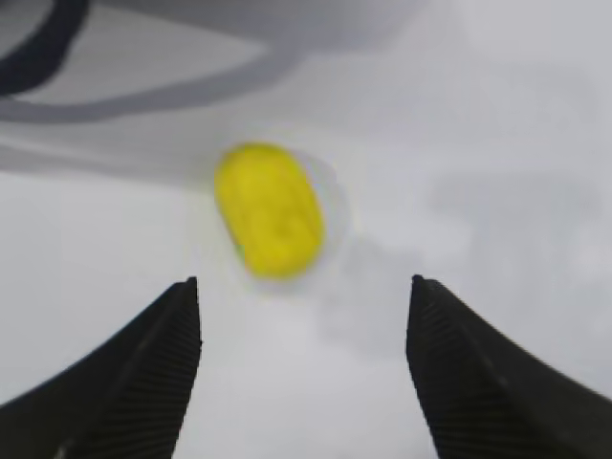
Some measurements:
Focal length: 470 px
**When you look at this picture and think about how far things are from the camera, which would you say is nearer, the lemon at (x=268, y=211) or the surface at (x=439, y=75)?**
Pretty sure it's the lemon at (x=268, y=211).

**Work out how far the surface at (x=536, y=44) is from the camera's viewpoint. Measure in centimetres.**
Maybe 33.7 centimetres.

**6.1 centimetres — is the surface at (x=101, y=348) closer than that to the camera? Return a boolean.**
False

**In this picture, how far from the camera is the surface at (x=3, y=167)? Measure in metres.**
0.219 metres.

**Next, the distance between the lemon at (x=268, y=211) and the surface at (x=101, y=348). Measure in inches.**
Around 5.0 inches.

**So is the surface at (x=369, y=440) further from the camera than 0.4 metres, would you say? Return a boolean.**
False

